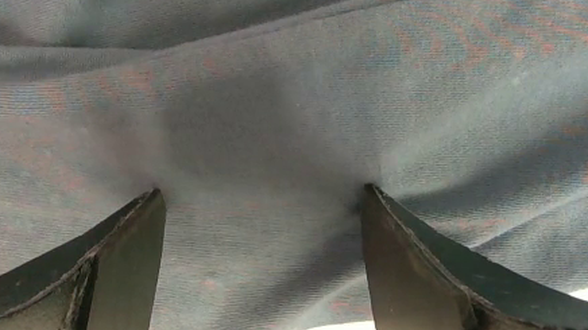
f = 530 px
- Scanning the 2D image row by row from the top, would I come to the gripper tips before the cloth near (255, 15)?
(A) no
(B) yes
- A
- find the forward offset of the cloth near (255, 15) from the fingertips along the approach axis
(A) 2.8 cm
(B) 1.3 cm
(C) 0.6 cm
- A
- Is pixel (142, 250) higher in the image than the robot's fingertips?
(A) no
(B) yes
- A
